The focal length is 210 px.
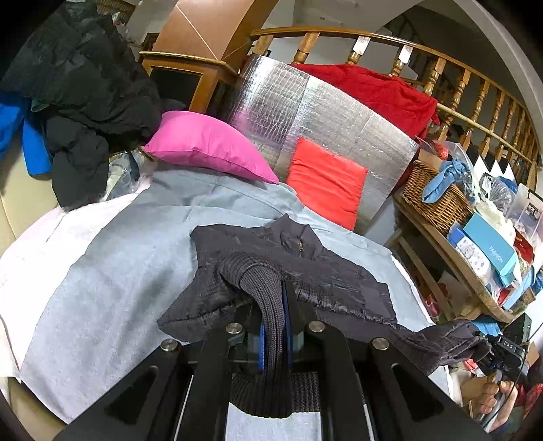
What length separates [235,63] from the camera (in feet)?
2.333

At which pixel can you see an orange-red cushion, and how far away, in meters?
(326,180), 0.906 meters

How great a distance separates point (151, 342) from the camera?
0.224 m

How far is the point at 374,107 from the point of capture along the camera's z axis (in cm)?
80.4

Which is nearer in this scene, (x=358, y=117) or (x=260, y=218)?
(x=260, y=218)

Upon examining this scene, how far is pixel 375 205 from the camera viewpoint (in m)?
1.071

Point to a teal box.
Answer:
[492, 249]

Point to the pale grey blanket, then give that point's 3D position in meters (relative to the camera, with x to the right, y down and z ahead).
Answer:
(119, 258), at (-0.277, 0.046, 0.308)

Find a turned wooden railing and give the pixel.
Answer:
(480,103)

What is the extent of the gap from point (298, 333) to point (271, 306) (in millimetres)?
23

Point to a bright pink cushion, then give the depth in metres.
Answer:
[210,148], 0.455 metres

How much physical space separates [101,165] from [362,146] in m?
1.069

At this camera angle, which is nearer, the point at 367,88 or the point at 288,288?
the point at 288,288

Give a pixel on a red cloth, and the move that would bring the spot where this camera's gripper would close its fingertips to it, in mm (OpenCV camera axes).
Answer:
(373,87), offset (515, -761, 614)

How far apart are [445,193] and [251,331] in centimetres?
98.1

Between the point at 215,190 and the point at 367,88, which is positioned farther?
the point at 367,88

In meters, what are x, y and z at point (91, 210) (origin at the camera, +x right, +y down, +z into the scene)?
(-0.409, -0.053, 0.344)

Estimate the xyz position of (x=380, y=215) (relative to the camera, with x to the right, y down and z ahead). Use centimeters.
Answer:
(68.1, -10.8, 114.9)

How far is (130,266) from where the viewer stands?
30.7 cm

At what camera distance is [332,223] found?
0.818 meters

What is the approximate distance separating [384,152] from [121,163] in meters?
1.134

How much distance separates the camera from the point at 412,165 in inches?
35.82

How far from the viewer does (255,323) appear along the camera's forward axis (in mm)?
85
